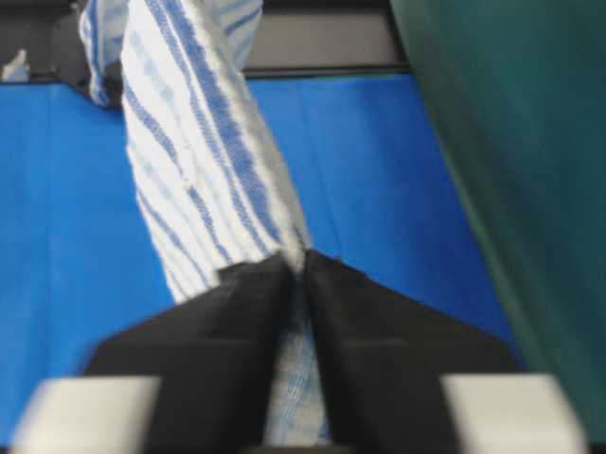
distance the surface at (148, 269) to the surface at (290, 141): 8.7 inches.
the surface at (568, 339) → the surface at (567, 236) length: 3.7 inches.
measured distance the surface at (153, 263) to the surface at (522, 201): 14.3 inches.
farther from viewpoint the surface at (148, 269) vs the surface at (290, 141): The surface at (290, 141).
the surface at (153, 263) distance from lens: 23.0 inches.
